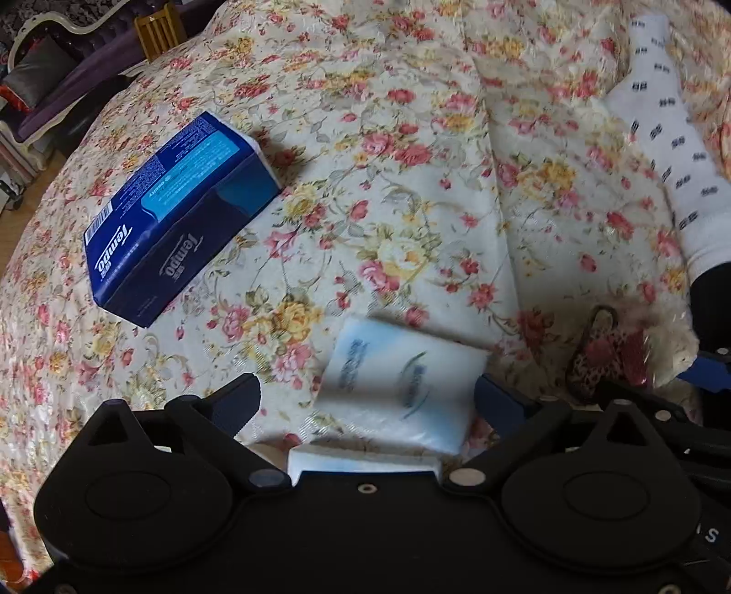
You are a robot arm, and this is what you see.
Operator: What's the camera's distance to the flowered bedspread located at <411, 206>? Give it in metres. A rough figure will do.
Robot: 0.21 meters
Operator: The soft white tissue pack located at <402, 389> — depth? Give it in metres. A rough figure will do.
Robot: 0.14 meters
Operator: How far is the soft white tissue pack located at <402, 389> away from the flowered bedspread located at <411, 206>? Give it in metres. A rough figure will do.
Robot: 0.12 meters
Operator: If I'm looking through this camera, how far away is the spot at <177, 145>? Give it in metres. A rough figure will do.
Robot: 0.20 meters
